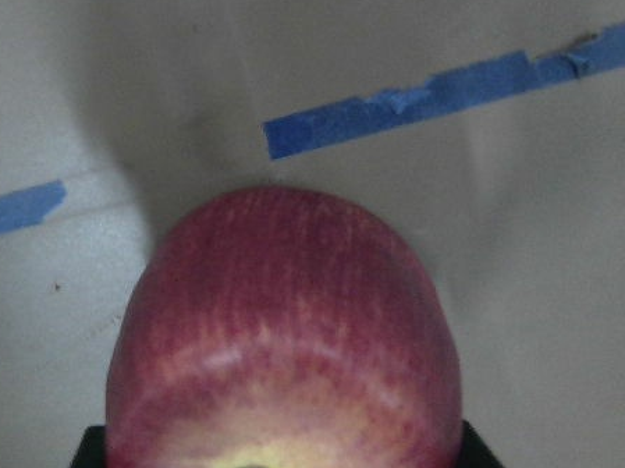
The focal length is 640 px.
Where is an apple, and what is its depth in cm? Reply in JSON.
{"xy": [284, 408], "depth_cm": 12.0}
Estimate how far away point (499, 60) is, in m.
0.14
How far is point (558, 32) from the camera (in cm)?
13.6
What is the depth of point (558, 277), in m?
0.17
